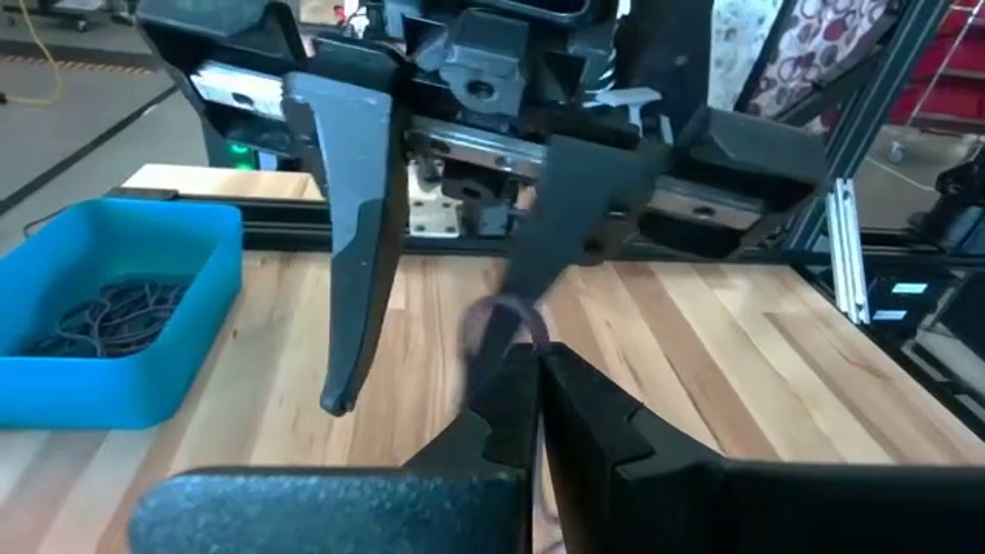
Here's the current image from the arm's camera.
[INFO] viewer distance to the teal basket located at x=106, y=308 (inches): 14.5
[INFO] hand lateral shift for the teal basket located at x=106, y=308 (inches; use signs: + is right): -11.9
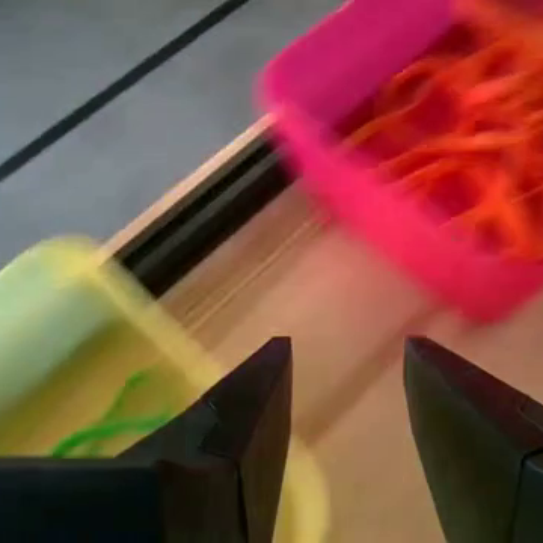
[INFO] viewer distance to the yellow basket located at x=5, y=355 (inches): 6.7
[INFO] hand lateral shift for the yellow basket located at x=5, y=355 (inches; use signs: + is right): -4.6
